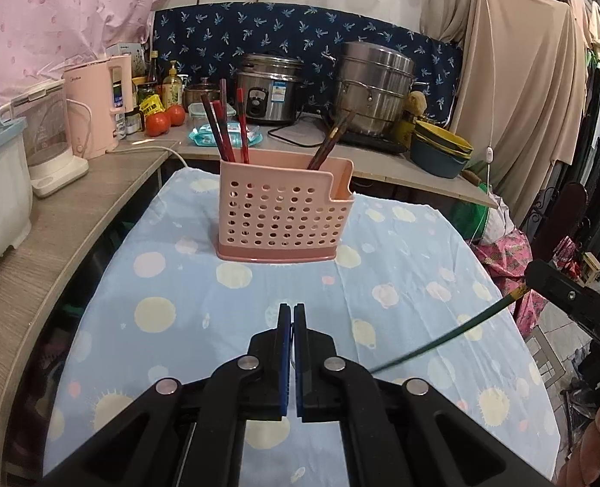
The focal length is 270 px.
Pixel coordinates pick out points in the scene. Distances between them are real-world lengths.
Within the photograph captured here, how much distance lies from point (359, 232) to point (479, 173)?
1.171m

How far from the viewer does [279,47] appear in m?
0.903

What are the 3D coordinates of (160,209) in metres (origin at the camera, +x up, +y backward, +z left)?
(0.060, -0.420, 0.245)

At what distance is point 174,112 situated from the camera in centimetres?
74.1

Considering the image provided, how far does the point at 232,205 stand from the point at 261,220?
4.3 cm

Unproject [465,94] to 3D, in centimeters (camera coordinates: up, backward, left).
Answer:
(68.4, -90.0, -77.0)

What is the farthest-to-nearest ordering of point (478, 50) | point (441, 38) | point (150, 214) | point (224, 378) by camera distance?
point (441, 38)
point (478, 50)
point (150, 214)
point (224, 378)

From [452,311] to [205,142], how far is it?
68.7 cm

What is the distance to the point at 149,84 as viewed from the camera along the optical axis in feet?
2.395

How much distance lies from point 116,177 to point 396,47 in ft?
3.940

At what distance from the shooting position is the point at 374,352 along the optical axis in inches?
11.56

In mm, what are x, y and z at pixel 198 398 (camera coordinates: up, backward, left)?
(-46, -65, 30)

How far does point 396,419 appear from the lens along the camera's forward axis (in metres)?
0.062

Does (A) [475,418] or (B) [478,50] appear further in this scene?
(B) [478,50]

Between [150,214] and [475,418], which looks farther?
[150,214]

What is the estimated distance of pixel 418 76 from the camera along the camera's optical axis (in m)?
0.962

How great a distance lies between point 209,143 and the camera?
648 millimetres

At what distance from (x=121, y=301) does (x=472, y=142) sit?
142.3 cm

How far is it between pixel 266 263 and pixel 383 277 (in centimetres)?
18.1

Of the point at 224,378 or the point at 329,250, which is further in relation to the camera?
the point at 329,250

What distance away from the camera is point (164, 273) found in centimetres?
32.0

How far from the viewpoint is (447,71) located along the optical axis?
0.901 meters

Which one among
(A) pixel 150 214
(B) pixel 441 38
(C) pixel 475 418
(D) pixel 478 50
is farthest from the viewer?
(B) pixel 441 38
